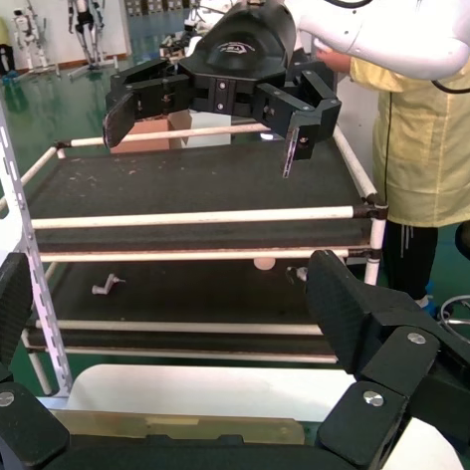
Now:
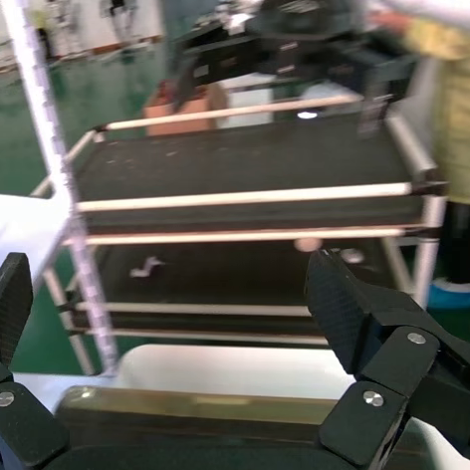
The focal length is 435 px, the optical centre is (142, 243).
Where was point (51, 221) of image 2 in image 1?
[4, 241]
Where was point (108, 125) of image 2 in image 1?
[71, 142]
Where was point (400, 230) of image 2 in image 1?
[347, 251]
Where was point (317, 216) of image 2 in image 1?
[271, 237]
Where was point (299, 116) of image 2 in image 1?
[258, 136]
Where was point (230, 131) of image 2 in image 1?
[190, 152]
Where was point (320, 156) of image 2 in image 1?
[274, 178]
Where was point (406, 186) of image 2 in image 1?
[352, 209]
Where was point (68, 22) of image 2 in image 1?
[35, 36]
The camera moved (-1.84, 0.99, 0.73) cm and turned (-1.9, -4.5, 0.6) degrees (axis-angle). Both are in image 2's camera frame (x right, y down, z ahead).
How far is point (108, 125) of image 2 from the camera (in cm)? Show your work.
Match in image 1: (71, 142)
Lens distortion: small
With the camera's turn undone = (71, 142) rotated by (1.9, 4.5, -0.6) degrees = (104, 128)
Shift in x = 104 - 108 = -4 px, too small to triangulate
Estimated depth ≈ 172.2 cm
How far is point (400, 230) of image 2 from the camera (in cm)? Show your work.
Match in image 1: (347, 251)
Lens distortion: small
With the camera's turn undone = (347, 251) rotated by (1.9, 4.5, -0.6) degrees = (390, 234)
Shift in x = 390 - 400 = -10 px
Pixels from centre = 390 - 142 = 248 px
Depth = (focal length * move right - pixels from centre * move ahead) / shift = (435 * (-1.84) - 248 * 0.73) / (-10) = (-800.4 - 181.04) / (-10) = -981.44 / (-10) = 98.1 cm
